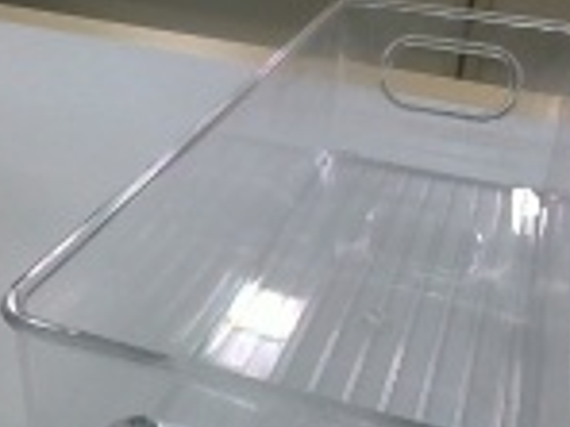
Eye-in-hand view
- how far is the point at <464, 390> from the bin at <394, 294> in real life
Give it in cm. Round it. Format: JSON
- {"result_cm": 5}
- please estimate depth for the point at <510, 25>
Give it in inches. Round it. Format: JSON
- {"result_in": 13}
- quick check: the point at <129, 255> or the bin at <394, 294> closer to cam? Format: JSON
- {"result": "point at <129, 255>"}
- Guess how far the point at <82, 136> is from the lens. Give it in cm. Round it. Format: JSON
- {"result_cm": 39}
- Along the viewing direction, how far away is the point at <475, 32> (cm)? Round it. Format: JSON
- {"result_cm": 34}
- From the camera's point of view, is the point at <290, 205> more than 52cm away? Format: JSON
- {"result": false}
